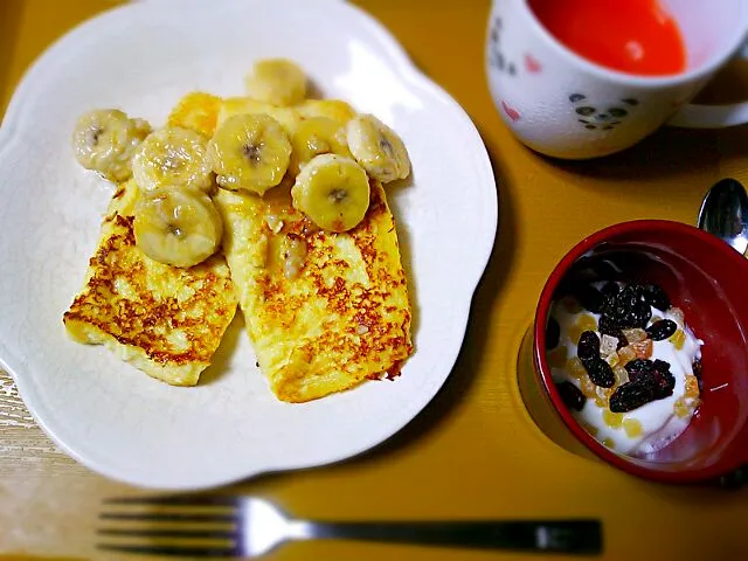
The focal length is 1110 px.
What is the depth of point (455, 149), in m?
0.413
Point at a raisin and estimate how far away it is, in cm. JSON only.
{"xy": [624, 312], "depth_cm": 39.4}
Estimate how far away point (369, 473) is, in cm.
39.8
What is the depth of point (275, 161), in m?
0.391
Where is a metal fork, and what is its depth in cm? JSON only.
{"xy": [276, 527], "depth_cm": 39.2}
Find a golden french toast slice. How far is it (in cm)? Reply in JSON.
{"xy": [318, 292], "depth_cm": 39.9}
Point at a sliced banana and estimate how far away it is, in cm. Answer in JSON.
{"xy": [177, 226], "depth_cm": 38.4}
